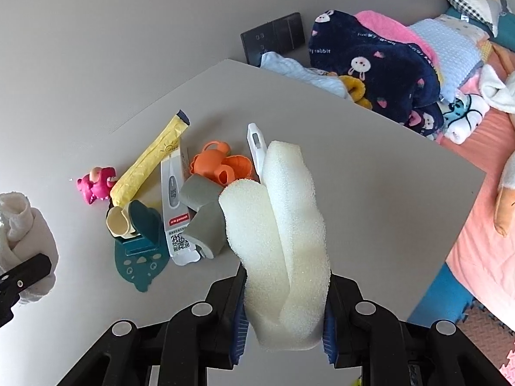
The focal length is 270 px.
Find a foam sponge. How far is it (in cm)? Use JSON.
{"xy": [276, 230], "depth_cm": 9.8}
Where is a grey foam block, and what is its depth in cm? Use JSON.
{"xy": [198, 191], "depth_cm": 23.7}
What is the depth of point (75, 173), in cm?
35.4
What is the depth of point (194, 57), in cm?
44.2
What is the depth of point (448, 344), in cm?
5.4
